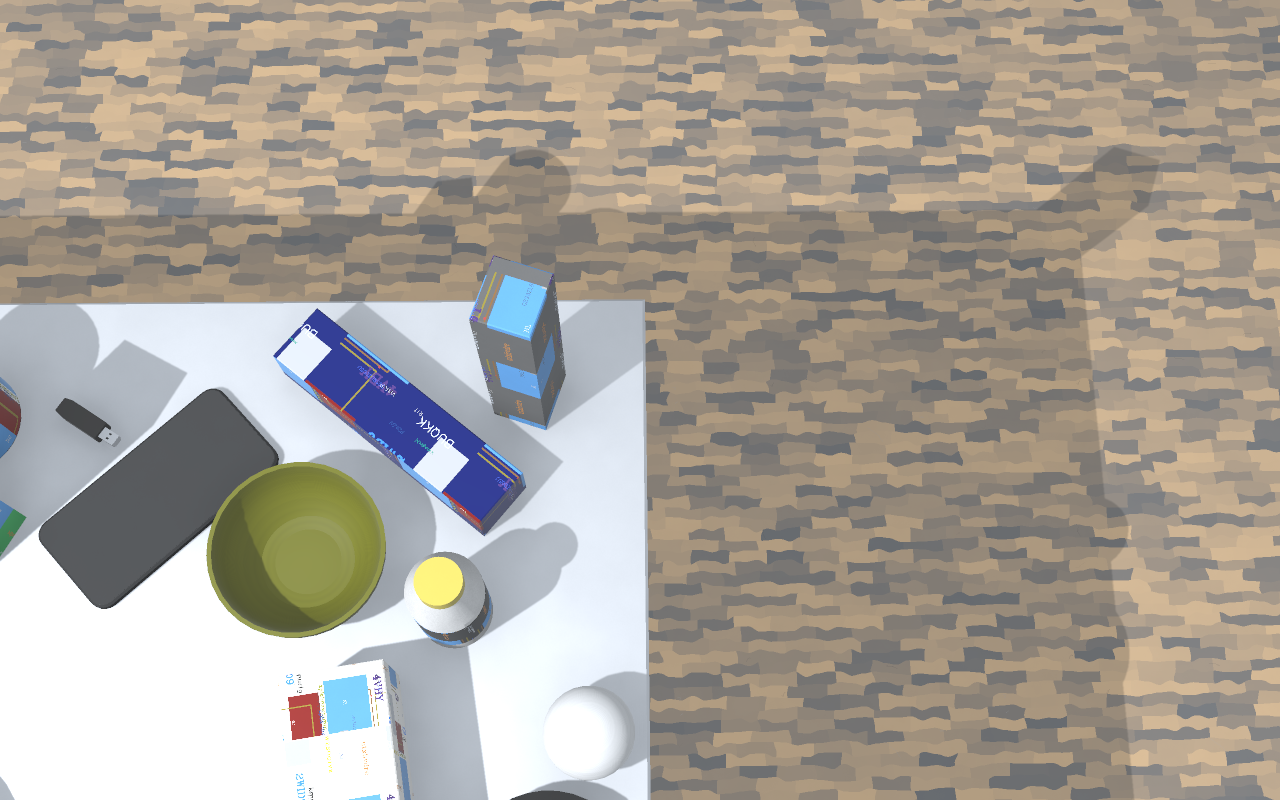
Q: Depth check: is the box at (519, 341) in front of the phone at (155, 498) from the camera's point of view? Write 1 for yes and 0 for no.
A: 1
Q: Which is farther from the spot the photo was taken from, the ball at (588, 732) or the spot at pixel (1197, 448)?
A: My answer is the spot at pixel (1197, 448).
Q: Find the depth of the bottle at (448, 599).
A: About 97.5 centimetres from the camera.
Q: How much distance separates the camera from the spot at pixel (296, 737)?
A: It's about 98.0 centimetres away.
Q: I'd like the distance from the camera to the spot at pixel (253, 481).
A: Roughly 105.8 centimetres from the viewpoint.
